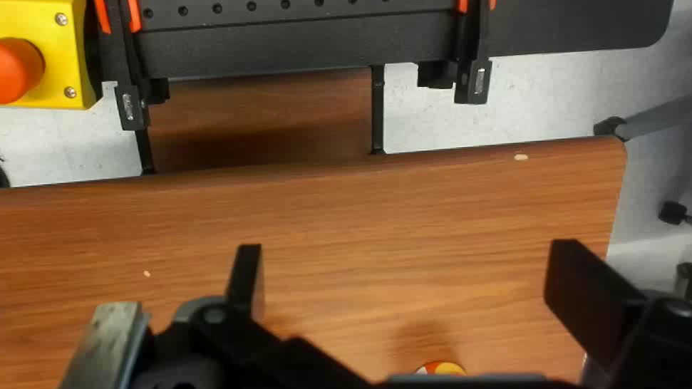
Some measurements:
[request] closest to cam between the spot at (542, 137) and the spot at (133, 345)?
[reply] spot at (133, 345)
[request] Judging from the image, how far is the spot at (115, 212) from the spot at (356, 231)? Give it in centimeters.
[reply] 19.3
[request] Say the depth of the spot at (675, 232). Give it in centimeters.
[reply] 144.5
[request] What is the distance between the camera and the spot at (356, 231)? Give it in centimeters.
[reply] 43.7
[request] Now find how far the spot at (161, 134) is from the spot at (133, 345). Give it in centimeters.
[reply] 97.8
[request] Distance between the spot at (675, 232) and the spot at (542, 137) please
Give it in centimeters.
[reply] 49.3
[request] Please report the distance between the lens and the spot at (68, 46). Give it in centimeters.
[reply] 34.7
